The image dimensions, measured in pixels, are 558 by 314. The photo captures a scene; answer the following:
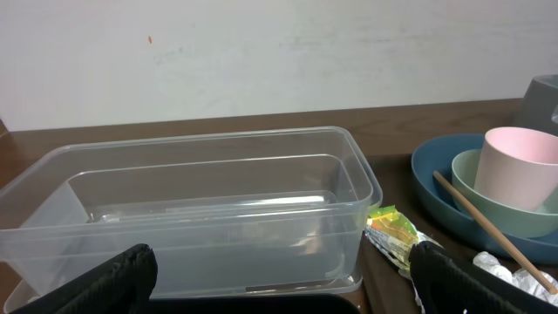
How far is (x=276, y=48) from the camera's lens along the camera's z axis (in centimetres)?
55.3

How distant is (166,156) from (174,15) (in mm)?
331

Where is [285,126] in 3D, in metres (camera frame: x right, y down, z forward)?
(0.008, -0.061, 0.567)

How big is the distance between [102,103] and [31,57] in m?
0.14

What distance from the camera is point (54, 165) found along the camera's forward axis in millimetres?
296

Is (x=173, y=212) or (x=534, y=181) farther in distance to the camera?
(x=173, y=212)

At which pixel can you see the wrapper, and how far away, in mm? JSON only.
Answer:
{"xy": [392, 235], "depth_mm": 303}

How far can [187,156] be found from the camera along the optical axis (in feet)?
1.06

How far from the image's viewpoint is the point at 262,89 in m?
0.59

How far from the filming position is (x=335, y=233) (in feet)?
0.73

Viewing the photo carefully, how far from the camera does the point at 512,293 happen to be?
61 mm

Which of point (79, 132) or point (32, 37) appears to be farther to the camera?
point (79, 132)

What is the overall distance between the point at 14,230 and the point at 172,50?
0.43 m

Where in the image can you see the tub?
[201,209]

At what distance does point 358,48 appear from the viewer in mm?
560

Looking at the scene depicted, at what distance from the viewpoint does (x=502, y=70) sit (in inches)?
23.50

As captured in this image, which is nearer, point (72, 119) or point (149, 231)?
point (149, 231)

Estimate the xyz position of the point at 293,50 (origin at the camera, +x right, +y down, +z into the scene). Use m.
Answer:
(0.024, -0.211, 0.556)

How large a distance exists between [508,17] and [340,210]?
608mm
